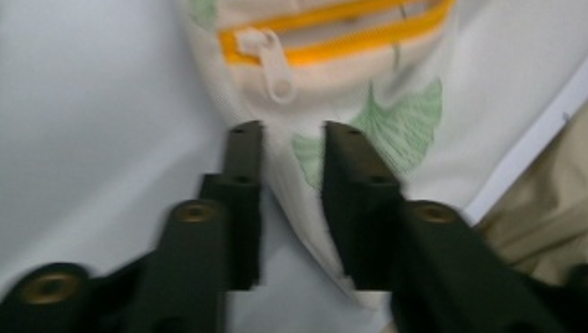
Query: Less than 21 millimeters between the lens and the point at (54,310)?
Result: No
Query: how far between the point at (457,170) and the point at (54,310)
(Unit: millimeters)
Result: About 119 millimeters
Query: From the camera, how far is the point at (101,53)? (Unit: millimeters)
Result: About 121 millimeters
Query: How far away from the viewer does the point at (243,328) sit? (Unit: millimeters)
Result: About 116 millimeters
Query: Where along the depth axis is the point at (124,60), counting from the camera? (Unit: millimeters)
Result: About 122 millimeters
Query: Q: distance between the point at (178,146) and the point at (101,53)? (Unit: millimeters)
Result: About 40 millimeters
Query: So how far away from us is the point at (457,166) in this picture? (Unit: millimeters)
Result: About 132 millimeters
